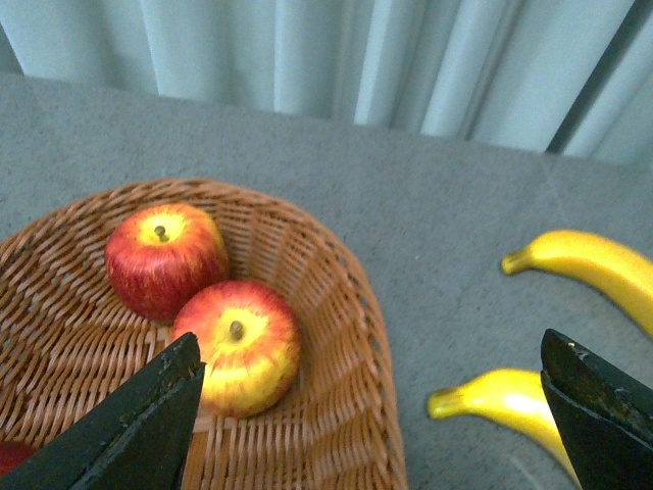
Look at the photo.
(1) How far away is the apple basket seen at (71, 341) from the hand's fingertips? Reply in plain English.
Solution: It measures 237 millimetres.
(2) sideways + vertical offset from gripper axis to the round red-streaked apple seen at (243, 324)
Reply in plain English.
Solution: Move the gripper 52 millimetres left and 69 millimetres down.
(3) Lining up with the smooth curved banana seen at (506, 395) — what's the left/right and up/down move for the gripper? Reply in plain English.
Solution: Approximately 103 millimetres right and 133 millimetres down.
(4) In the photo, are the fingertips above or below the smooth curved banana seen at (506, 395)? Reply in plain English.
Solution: The fingertips appear above the smooth curved banana seen at (506, 395) in the photo.
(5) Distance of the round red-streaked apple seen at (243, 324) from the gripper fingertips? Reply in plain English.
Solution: 122 millimetres in a straight line.
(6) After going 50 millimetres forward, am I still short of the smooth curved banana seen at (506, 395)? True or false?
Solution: True
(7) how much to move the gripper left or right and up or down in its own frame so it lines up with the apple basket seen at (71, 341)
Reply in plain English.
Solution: To center the apple basket seen at (71, 341) on the tool axis, the gripper moves 173 millimetres left and 111 millimetres down.
